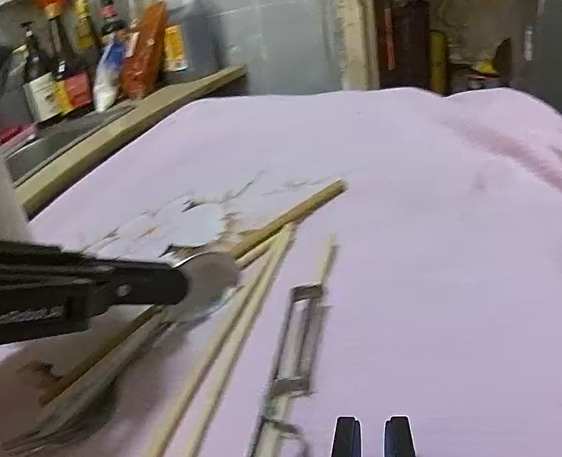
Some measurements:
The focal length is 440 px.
Query: Tell me how far into the scene the spot at (185, 360) sits, measured from the camera.
Result: 200 mm
Query: At what distance from the camera does the spot at (503, 95) appear?
Result: 380 mm
Query: Length of the straight line joining the spot at (121, 326) and the spot at (277, 98)?
Result: 375 mm
